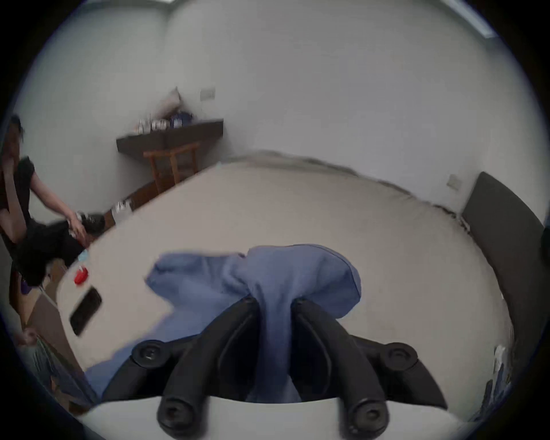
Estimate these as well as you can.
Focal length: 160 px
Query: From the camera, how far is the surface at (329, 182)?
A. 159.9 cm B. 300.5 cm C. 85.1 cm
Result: C
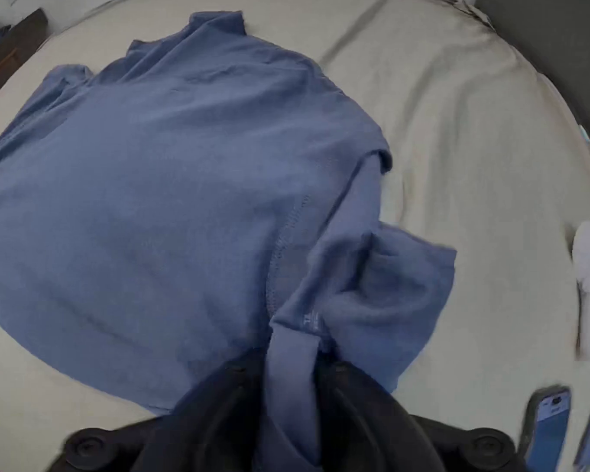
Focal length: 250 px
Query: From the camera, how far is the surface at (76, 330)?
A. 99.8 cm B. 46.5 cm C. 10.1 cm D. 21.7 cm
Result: C
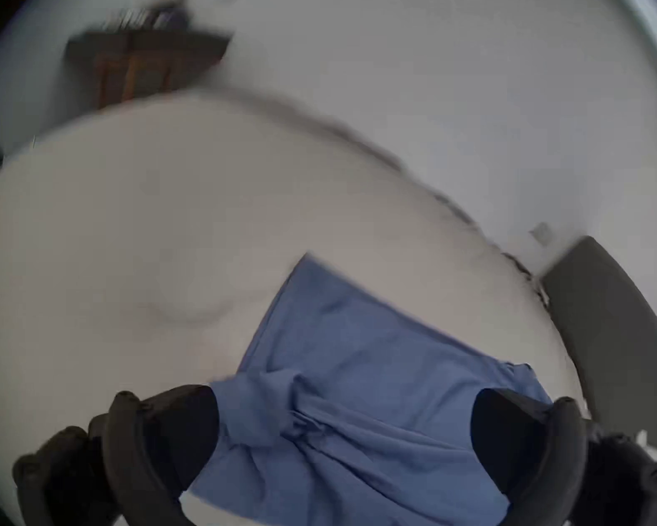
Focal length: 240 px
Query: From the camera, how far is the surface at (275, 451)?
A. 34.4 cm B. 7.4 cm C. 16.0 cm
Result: C
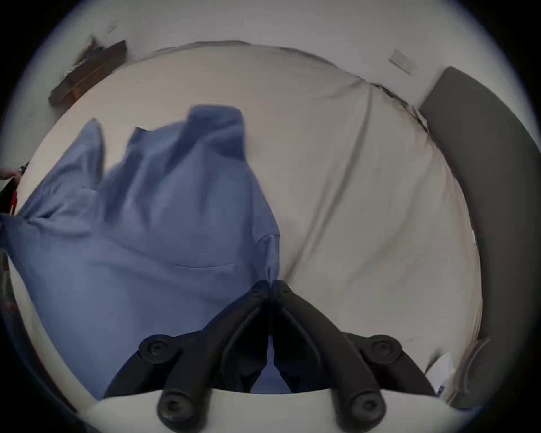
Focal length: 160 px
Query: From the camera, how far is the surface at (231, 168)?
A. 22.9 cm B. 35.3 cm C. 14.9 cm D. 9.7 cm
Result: C
